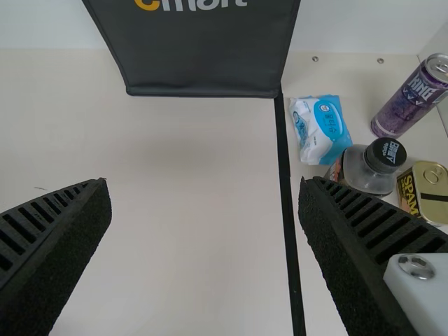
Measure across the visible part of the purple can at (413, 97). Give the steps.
Physical size ≈ 5.6 cm
Edge pixels: (401, 86), (429, 111)
Size in pixels = √((429 - 401)² + (111 - 86)²) = 38 px
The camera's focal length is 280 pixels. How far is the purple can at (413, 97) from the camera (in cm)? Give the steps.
Distance from the camera = focal length × physical size / size in pixels = 280 × 5.6 / 38 = 41.3 cm
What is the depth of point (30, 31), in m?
0.547
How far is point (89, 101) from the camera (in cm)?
52.7
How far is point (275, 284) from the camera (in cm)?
39.8
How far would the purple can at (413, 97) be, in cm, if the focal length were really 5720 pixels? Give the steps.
Distance from the camera = focal length × physical size / size in pixels = 5720 × 5.6 / 38 = 842.9 cm
